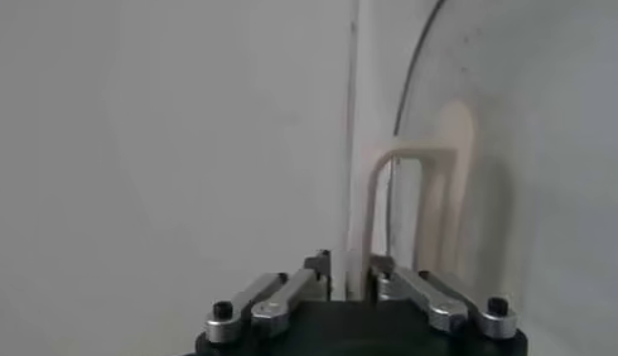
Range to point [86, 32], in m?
Point [86, 32] sits about 0.435 meters away.
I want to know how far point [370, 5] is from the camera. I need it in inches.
I'd say 16.1 inches.
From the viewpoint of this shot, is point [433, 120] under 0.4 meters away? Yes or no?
yes
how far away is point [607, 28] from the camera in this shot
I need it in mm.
Maybe 130 millimeters.
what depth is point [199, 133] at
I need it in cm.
Somewhere near 46.9 centimeters.
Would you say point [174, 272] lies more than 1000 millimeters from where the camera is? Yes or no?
no
